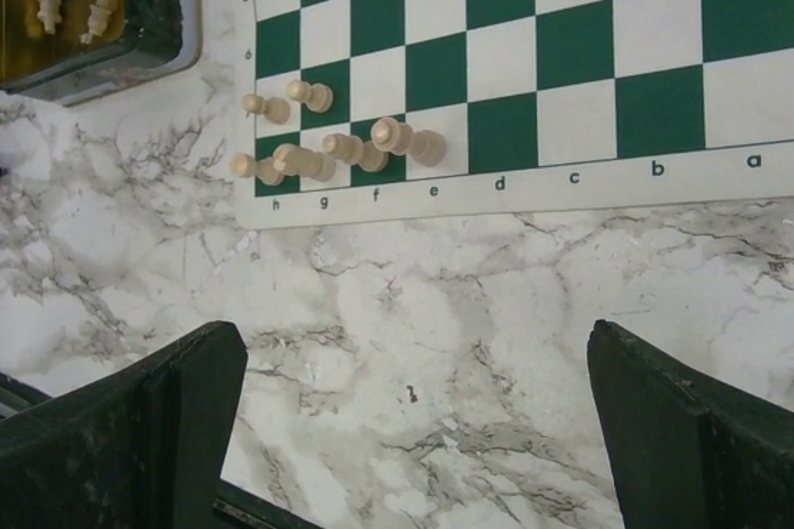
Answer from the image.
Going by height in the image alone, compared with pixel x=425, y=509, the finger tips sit higher.
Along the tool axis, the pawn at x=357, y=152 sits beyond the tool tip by 163 mm.
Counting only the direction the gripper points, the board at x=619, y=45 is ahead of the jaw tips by 170 mm.
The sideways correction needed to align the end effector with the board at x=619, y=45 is 88 mm to the right.
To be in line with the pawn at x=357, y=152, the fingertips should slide 34 mm to the left.
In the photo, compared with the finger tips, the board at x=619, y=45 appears higher.
